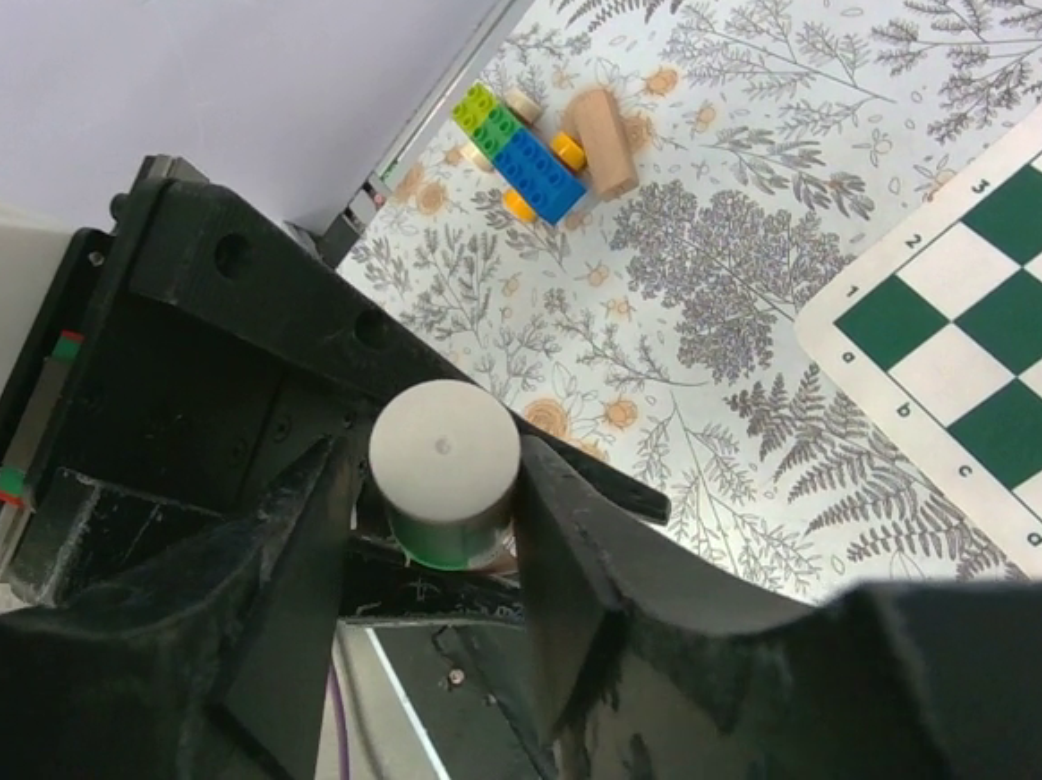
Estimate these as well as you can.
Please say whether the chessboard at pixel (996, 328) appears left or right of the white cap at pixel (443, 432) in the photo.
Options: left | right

right

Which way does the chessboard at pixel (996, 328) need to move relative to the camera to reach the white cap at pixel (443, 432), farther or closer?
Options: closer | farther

closer

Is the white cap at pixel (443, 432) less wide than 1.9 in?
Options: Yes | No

Yes

